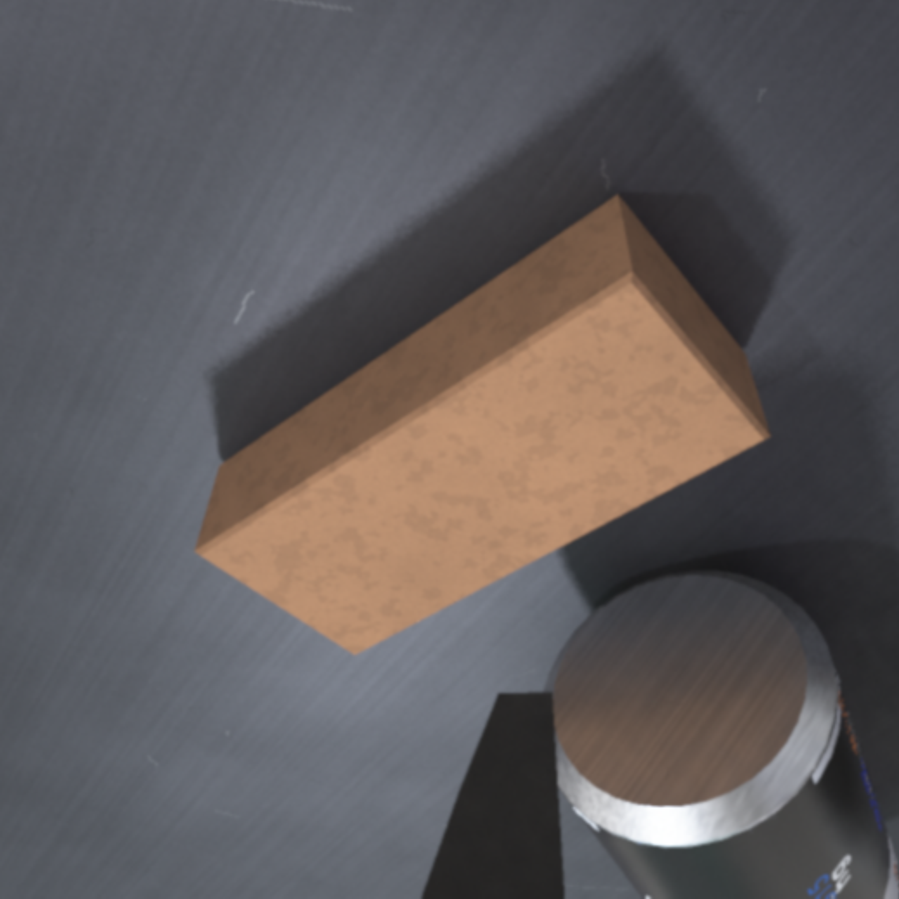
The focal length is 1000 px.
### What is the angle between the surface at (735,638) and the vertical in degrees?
0

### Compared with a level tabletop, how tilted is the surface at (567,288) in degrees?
90

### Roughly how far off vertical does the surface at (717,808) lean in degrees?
43

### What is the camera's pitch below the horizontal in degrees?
47

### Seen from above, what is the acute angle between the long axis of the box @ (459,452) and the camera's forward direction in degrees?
47

